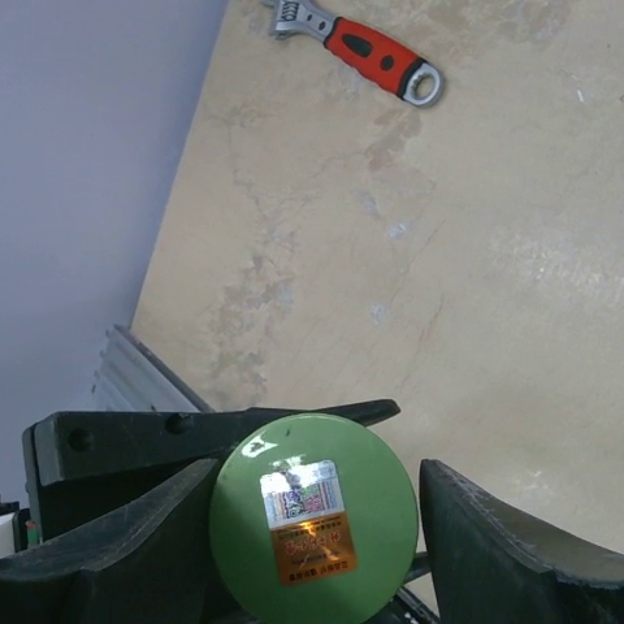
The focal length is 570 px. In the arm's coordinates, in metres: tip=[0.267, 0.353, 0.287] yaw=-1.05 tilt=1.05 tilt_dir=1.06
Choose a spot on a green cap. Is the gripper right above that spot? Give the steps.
Green cap: at (313, 514)
Spot straight below the gripper: (316, 458)
Offset right in the image: about 0.013 m
Offset up in the image: about -0.010 m
Image right, in the arm's axes = (cos(yaw), sin(yaw)) = (cos(-1.05), sin(-1.05)) = (0.498, -0.867)
Image up, in the arm's axes = (-sin(yaw), cos(yaw)) = (0.867, 0.498)
Move = offset right * image right + offset up * image up = 0.013 * (0.498, -0.867) + (-0.010) * (0.867, 0.498) = (-0.002, -0.016) m
Goal = tip + move = (0.267, 0.353) + (-0.002, -0.016) = (0.265, 0.337) m
Length of the move = sqrt((-0.002)^2 + (-0.016)^2) = 0.016 m
Lined up (within 0.02 m)? 0.016 < 0.02, so yes
